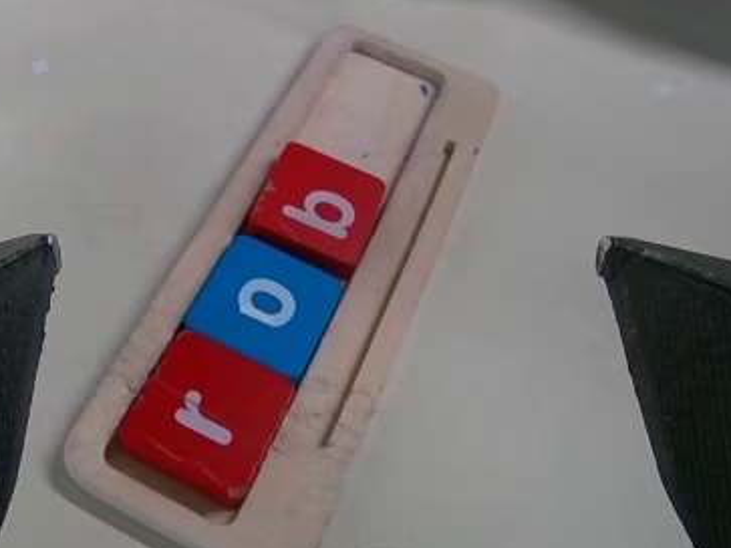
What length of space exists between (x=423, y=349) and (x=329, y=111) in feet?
0.250

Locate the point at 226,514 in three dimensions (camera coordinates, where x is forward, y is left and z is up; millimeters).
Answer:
(170, 29, -51)

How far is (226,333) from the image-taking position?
18.4cm

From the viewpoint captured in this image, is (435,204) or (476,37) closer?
(435,204)

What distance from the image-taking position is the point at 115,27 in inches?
9.02

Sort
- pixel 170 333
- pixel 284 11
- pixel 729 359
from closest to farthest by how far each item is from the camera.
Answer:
pixel 729 359 < pixel 170 333 < pixel 284 11

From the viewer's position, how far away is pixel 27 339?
88 millimetres

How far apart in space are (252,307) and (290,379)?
20 mm

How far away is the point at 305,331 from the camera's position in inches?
7.48

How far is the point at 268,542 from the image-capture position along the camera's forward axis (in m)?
0.169

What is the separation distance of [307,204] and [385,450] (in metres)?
0.064

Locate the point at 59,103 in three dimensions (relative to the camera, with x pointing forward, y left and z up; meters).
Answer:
(0.211, 0.085, 0.047)

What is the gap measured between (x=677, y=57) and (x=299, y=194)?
158mm

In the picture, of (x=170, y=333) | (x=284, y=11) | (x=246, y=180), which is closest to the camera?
(x=170, y=333)

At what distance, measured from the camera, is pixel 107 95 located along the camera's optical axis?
0.710ft

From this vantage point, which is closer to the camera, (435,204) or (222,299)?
(222,299)

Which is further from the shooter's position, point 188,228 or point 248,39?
point 248,39

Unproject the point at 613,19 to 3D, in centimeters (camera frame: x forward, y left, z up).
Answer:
(28.8, -8.7, 9.1)

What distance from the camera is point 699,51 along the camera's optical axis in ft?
0.958

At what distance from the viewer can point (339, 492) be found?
179 millimetres

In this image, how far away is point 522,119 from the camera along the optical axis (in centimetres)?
25.3

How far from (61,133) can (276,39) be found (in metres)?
0.075

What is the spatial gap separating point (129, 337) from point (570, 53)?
17.8 cm
